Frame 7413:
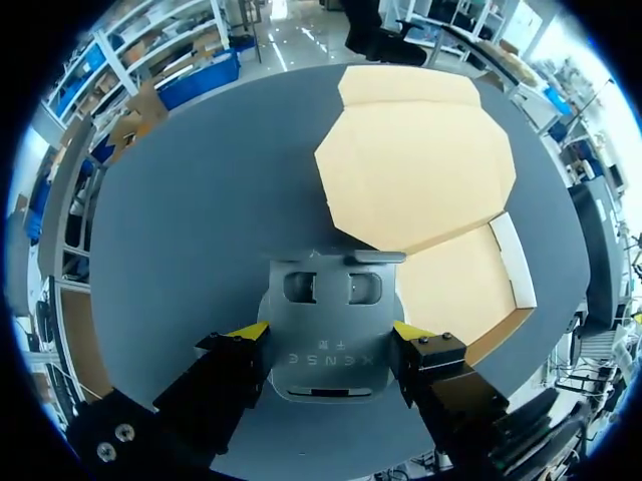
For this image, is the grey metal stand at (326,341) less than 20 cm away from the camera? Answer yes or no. Yes
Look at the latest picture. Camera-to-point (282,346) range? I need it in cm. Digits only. 9.4
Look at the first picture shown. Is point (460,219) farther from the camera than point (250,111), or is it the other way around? point (250,111)
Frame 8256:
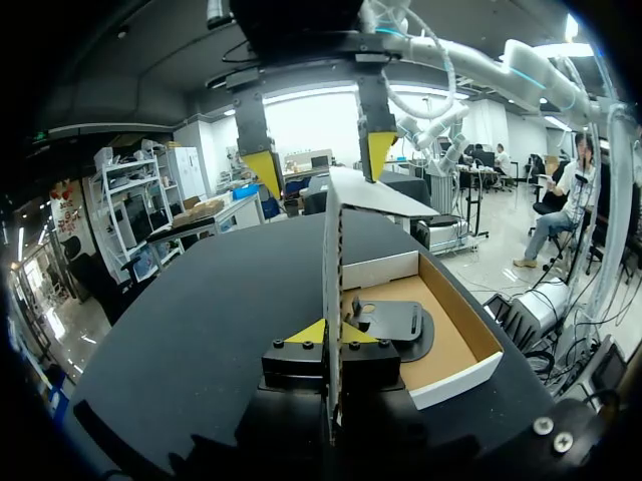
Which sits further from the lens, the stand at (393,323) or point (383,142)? stand at (393,323)
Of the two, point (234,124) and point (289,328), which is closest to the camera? point (289,328)
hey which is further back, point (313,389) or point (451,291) point (451,291)
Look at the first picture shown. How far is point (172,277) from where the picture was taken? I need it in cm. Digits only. 21.8
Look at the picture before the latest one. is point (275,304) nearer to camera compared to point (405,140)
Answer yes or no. Yes
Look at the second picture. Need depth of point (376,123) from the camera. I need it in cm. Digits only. 11.6
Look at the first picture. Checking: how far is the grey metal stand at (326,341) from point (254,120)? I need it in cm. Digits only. 33.5
